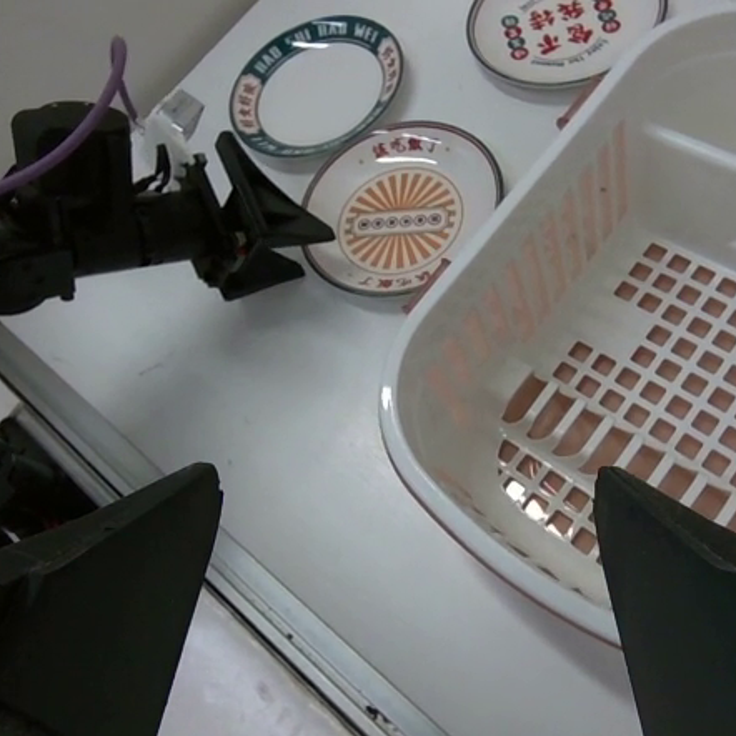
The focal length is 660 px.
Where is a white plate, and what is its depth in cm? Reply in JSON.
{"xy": [402, 198], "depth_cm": 63.9}
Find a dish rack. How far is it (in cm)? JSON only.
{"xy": [701, 300], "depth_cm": 51.7}
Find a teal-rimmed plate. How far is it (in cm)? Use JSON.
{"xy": [323, 79], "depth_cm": 71.9}
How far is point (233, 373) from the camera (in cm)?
61.0
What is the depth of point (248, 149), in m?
0.711
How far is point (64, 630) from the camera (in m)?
0.087
